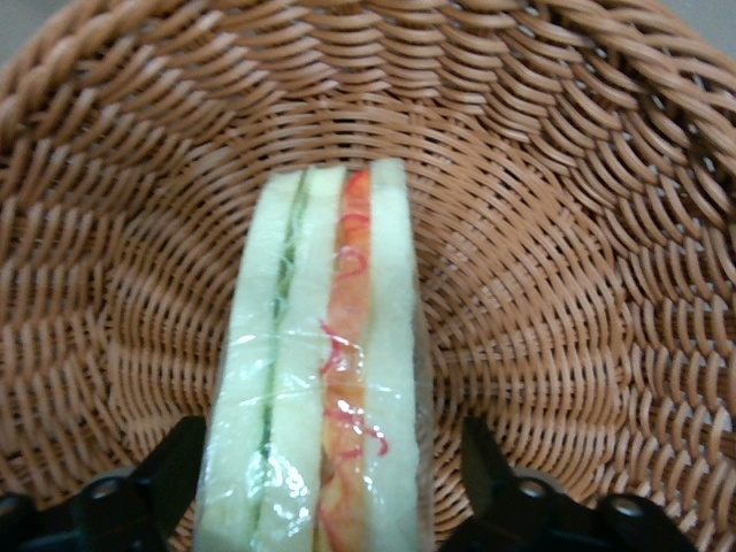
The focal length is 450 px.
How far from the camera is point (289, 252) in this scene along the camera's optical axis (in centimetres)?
12.8

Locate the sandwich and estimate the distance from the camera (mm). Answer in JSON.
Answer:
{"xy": [328, 345], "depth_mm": 110}

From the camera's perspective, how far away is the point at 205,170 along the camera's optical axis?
0.171m

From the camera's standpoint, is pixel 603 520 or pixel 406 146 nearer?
pixel 603 520

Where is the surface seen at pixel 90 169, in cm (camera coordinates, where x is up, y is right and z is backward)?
(4.0, -9.9, -15.6)

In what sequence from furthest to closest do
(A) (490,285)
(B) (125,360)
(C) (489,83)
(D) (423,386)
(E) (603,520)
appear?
(B) (125,360) → (A) (490,285) → (C) (489,83) → (D) (423,386) → (E) (603,520)

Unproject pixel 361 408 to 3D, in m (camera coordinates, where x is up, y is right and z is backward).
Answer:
(-0.029, -0.002, -0.102)

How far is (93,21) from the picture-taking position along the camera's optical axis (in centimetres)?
12.3

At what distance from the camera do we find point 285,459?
9.7 centimetres

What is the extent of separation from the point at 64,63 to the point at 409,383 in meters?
0.132

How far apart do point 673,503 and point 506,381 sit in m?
0.072

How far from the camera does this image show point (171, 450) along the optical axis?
12.5 centimetres

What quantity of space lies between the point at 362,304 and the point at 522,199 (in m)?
0.082

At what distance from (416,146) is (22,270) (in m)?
0.149

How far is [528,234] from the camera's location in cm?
16.4

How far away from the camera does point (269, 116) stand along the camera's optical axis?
16.6 cm

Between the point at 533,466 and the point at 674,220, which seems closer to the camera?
the point at 674,220

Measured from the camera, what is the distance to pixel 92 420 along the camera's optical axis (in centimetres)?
18.9
